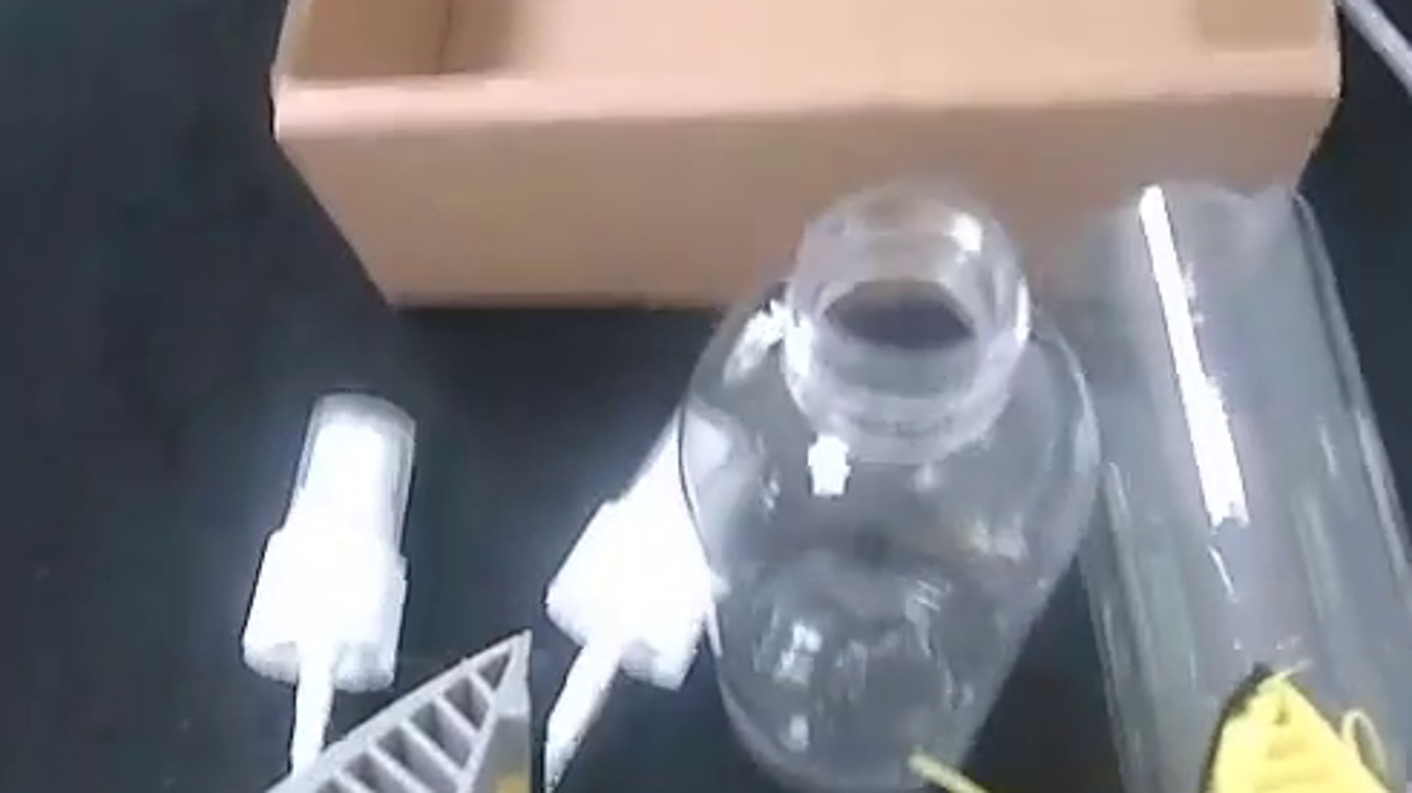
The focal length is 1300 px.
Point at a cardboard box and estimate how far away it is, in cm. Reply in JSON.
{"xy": [616, 21], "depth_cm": 27.3}
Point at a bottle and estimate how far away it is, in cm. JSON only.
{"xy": [1243, 553], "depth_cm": 16.8}
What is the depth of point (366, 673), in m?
0.215
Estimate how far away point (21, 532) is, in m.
0.250
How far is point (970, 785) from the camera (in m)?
0.193
